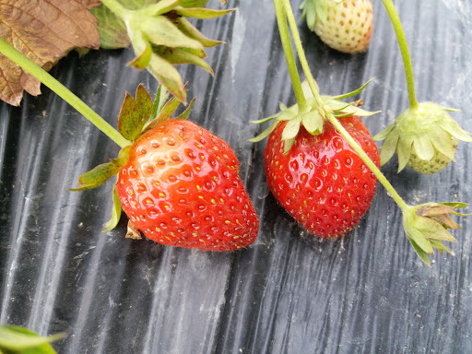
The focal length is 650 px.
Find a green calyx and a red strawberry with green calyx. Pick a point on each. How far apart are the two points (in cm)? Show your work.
Green calyx: at (132, 131), depth ≈ 14.8 cm
Red strawberry with green calyx: at (177, 182), depth ≈ 14.4 cm
Gap across the image ≈ 1.6 cm
Depth gap = 14.8 − 14.4 = 0.4 cm
Total distance = √(gap across the image² + depth gap²) = √(1.6² + 0.4²) = 1.6 cm
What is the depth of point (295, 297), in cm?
17.7
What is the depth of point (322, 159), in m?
0.158
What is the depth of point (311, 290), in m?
0.178
